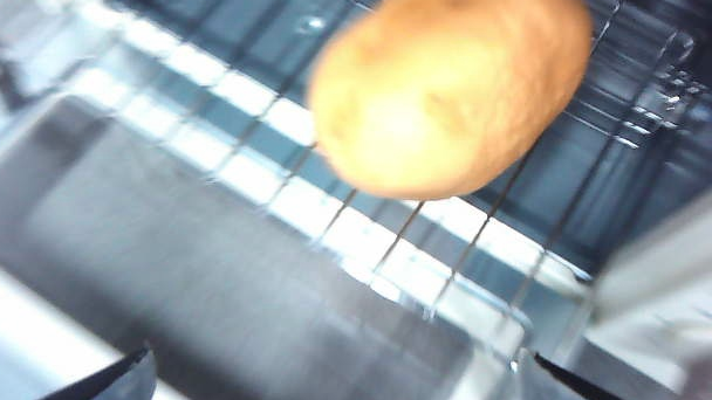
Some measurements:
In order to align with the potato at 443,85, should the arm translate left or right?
right

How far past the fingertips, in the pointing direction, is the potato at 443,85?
0.048m

